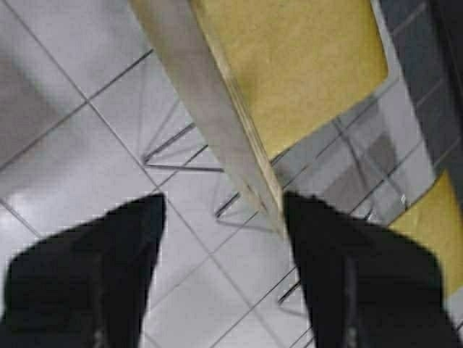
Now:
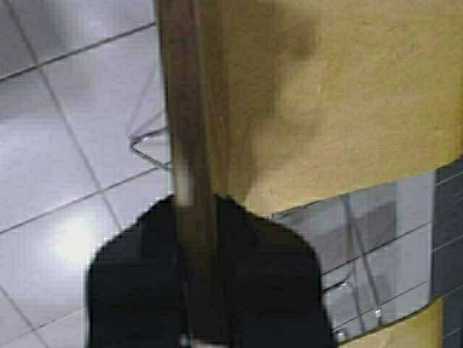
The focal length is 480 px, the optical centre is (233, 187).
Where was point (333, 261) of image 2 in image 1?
[352, 200]
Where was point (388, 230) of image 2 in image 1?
[389, 160]
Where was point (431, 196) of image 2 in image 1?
[416, 121]
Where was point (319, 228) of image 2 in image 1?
[331, 173]
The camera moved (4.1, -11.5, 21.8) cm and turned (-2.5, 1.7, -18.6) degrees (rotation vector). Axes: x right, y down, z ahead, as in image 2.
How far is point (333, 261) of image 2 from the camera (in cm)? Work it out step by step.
In image 1: (352, 200)
Lens distortion: small
Corrected for the turn = (352, 200) rotated by (2.5, -1.7, 18.6) degrees = (330, 214)
Parallax in y = 214 - 261 = -47 px
Pixels from centre = 214 - 187 = 27 px
Depth = (focal length · move down - pixels from centre · move ahead) / parallax = (480 · (-11.5) - 27 · 21.8) / (-47) = (-5520 - 588.6) / (-47) = -6108.6 / (-47) = 130.0 cm
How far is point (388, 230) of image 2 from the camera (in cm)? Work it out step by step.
In image 1: (389, 160)
Lens distortion: small
Corrected for the turn = (389, 160) rotated by (2.5, -1.7, 18.6) degrees = (378, 188)
Parallax in y = 188 - 230 = -42 px
Pixels from centre = 188 - 187 = 1 px
Depth = (focal length · move down - pixels from centre · move ahead) / parallax = (480 · (-11.5) - 1 · 21.8) / (-42) = (-5520 - 21.8) / (-42) = -5541.8 / (-42) = 131.9 cm
